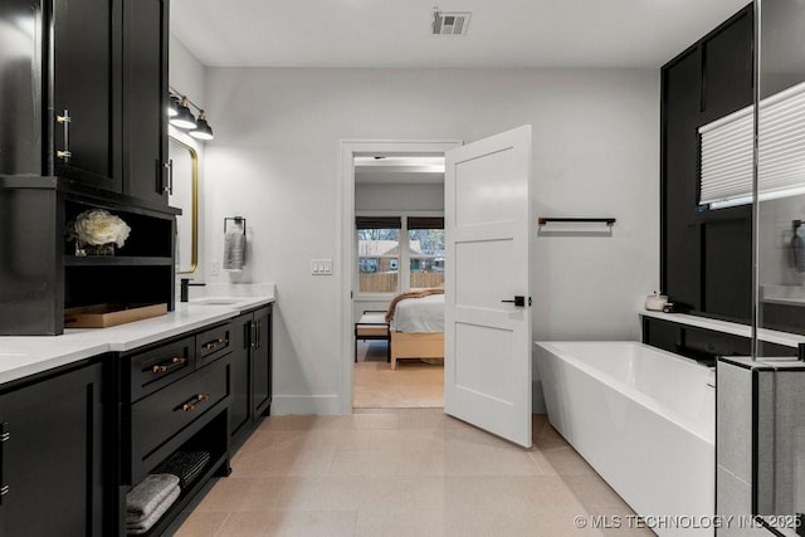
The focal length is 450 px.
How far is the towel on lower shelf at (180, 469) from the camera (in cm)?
222.1
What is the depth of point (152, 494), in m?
1.841
